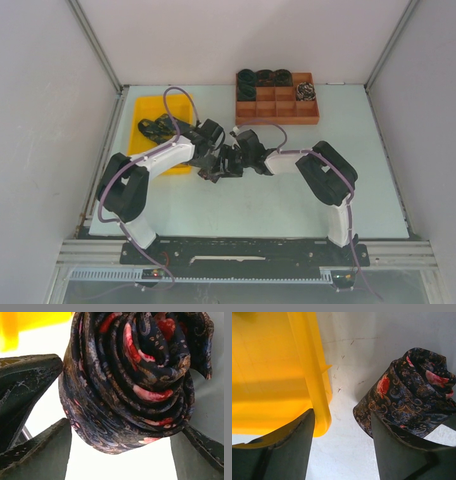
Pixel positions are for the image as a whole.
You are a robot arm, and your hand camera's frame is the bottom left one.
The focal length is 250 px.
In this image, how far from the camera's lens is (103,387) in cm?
10.3

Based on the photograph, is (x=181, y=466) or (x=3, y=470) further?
(x=181, y=466)

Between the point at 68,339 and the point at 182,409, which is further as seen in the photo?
the point at 68,339

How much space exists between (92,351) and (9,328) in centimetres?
8.9

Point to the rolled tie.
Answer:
(134, 364)

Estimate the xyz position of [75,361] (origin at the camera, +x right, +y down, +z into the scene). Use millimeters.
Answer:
(-16, -15, 111)

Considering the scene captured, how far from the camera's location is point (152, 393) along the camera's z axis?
0.101 meters

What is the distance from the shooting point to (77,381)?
0.375 ft

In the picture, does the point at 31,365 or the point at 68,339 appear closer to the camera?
the point at 31,365

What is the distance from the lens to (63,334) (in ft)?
0.750

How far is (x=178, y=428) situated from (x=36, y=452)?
2.41 inches

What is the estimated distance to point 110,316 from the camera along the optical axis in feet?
0.350

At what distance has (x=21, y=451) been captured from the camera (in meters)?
0.096

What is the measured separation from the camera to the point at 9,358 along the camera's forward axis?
117 millimetres

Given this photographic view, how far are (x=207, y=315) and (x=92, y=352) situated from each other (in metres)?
0.051

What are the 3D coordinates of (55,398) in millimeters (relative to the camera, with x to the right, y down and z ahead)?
(-64, 3, 286)

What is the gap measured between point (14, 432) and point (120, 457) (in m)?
0.102

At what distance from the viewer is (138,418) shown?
0.105 meters
